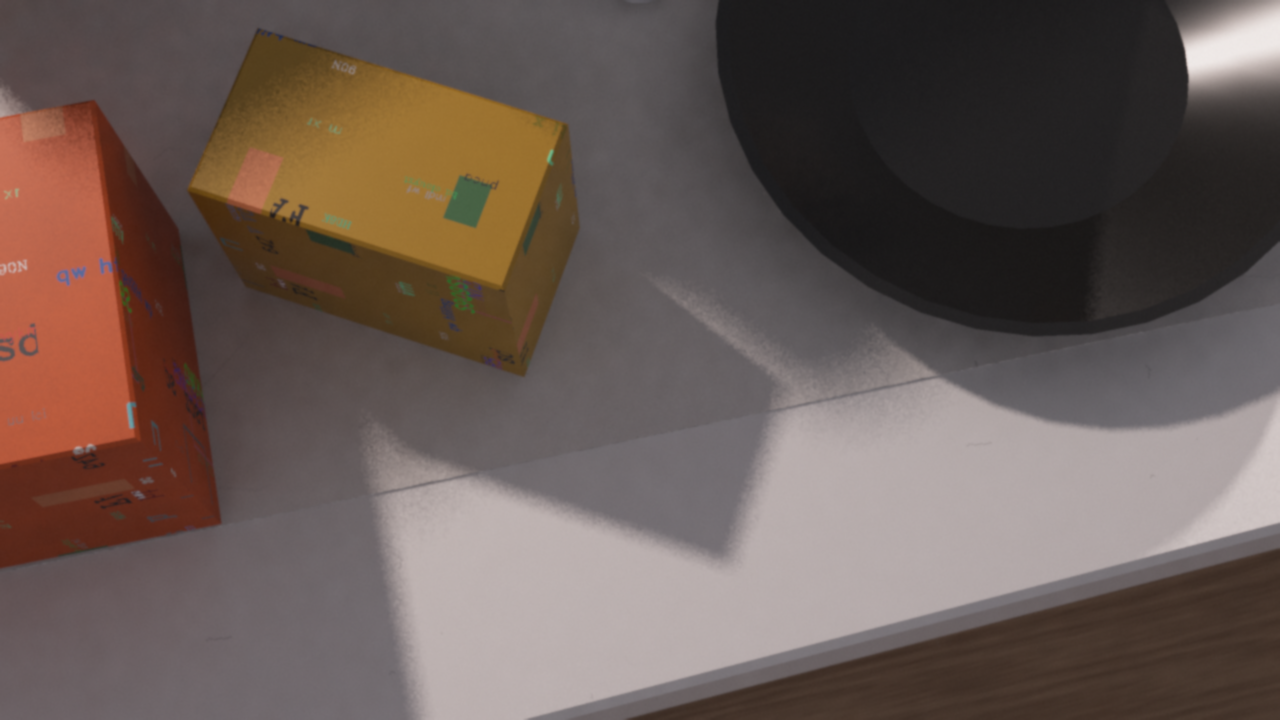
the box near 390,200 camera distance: 391 millimetres.
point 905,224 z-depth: 442 millimetres.
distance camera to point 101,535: 421 millimetres.
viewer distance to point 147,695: 423 millimetres.
